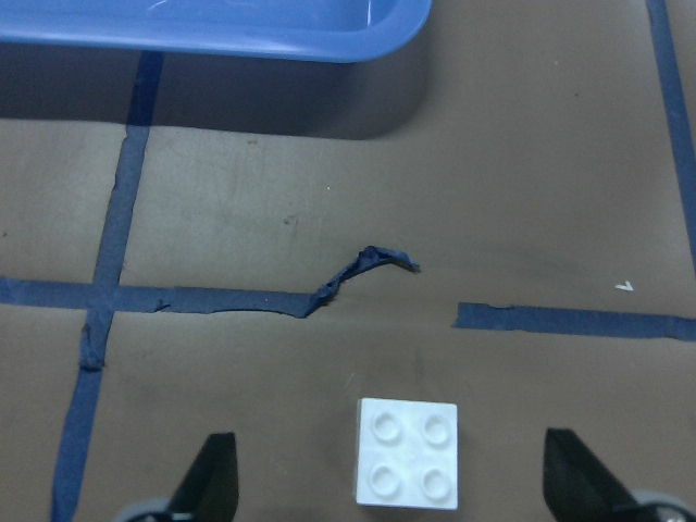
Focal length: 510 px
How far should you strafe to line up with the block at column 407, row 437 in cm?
0.7 to the right

